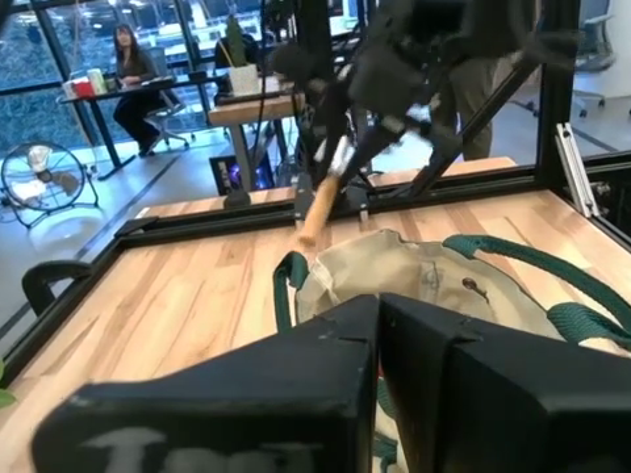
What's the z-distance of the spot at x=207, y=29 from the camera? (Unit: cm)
It's roughly 367.6 centimeters from the lens.
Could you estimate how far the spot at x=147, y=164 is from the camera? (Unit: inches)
The camera is 173.7 inches from the spot at x=147, y=164.
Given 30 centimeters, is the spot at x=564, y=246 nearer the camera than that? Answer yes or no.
No
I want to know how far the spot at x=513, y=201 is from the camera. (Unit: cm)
It's roughly 65.8 centimeters from the lens.
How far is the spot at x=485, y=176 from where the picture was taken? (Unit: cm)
It's about 72.1 centimeters away.
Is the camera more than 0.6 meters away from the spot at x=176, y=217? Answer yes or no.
Yes
